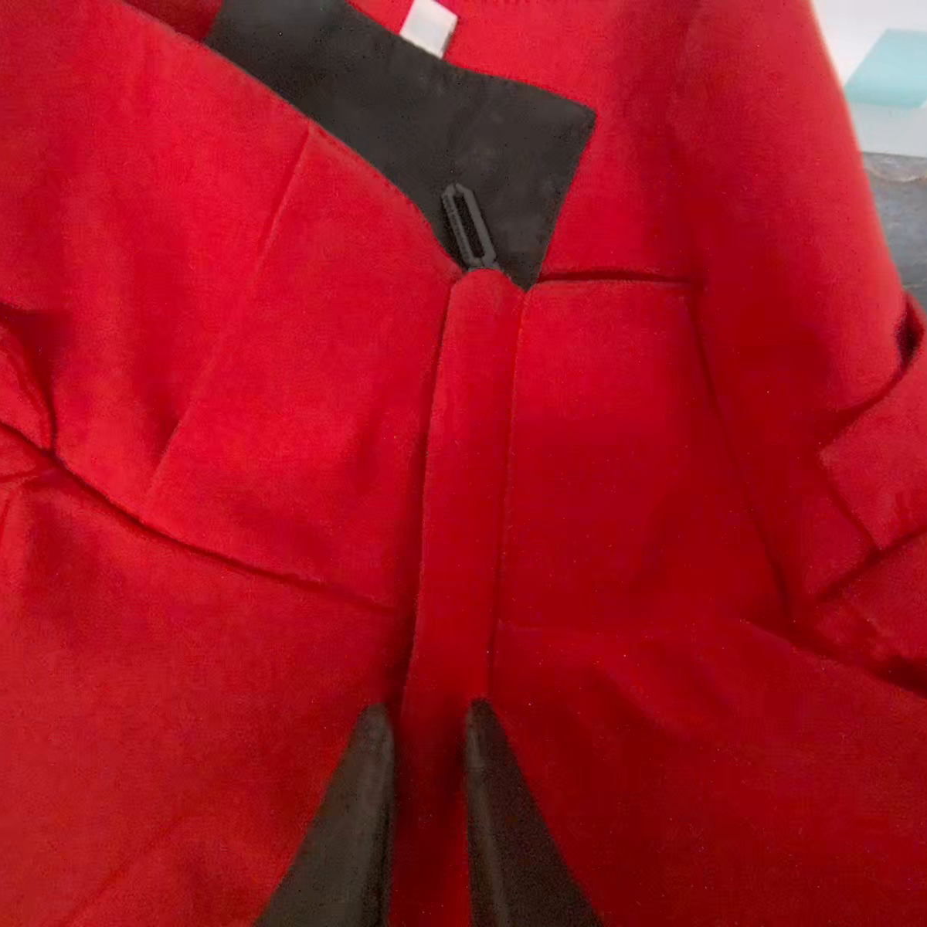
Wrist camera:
(1) the move, not forward, that aims the claw at the zipper slider?
Solution: Right: 0.6 cm, up: 8.0 cm
(2) Ignoring left-right and up-down, how far ahead of the fingers along the gripper's axis is the zipper slider?
Solution: 8.6 cm
